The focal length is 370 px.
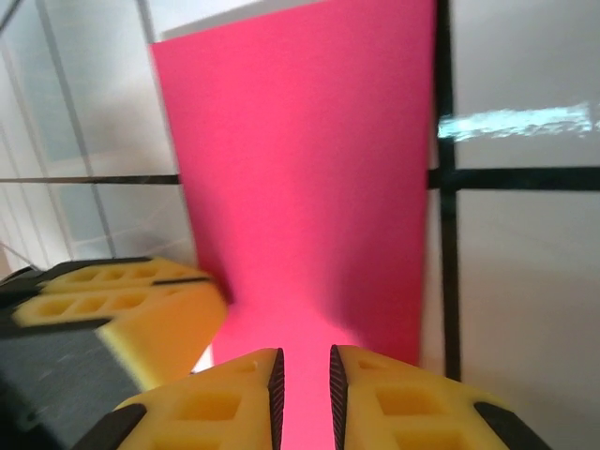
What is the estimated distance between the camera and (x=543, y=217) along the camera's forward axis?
6.2 cm

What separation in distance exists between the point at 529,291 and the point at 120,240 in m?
0.197

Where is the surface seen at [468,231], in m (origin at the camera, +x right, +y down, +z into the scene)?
(0.033, 0.000, 0.071)

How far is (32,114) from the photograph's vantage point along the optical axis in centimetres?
25.0

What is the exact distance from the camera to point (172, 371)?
0.118m

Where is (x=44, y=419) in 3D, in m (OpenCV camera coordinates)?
(-0.078, 0.058, 0.112)

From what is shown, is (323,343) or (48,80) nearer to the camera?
(323,343)

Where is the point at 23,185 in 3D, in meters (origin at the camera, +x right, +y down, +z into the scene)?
(-0.253, -0.040, 0.336)

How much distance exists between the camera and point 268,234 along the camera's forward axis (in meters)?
0.113

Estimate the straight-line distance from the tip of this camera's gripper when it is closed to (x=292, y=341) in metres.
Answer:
0.028

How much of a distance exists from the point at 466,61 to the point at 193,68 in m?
0.081

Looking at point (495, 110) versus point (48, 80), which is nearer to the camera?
point (495, 110)

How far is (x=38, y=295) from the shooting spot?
12.9cm

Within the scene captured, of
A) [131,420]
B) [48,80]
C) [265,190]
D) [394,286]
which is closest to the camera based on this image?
[131,420]

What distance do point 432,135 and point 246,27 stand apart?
0.055 m

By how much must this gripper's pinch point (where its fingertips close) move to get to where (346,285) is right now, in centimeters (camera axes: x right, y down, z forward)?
(1.0, -2.0, 0.4)

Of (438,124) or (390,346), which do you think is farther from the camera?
(390,346)

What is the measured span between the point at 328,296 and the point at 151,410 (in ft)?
0.176

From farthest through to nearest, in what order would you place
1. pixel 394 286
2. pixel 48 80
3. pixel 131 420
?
pixel 48 80
pixel 394 286
pixel 131 420

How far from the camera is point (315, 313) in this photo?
109 millimetres

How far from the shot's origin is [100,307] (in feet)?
0.405

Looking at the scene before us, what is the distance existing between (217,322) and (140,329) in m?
0.029

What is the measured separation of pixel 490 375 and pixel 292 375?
69mm

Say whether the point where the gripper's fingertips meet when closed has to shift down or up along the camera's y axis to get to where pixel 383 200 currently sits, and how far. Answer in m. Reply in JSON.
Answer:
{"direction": "up", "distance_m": 0.041}

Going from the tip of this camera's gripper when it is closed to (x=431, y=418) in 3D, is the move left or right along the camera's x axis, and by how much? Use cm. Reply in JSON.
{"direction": "right", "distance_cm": 1.9}

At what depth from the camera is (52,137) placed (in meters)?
0.236

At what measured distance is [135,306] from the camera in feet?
0.412
